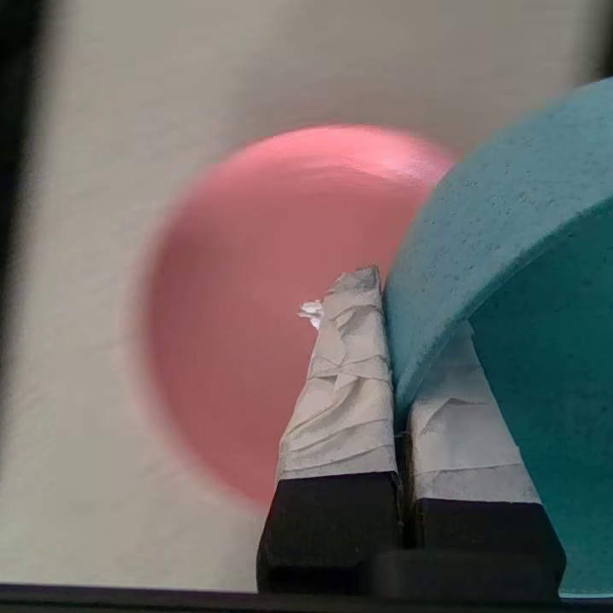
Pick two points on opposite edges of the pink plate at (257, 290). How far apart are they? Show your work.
Actual size ≈ 18.0 cm
Edge pixels: (177, 439), (346, 126)
Apparent size = sqrt((346 - 177)^2 + (439 - 126)^2) = 356 px
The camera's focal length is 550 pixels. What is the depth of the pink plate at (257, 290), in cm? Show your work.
Distance from the camera = focal length * actual size / apparent size = 550 * 18.0 / 356 = 27.8 cm
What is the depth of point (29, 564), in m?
0.33
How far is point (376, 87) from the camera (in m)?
0.30
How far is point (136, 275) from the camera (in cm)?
30.7
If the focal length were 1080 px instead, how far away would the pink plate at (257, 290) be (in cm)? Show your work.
Distance from the camera = focal length * actual size / apparent size = 1080 * 18.0 / 356 = 54.6 cm
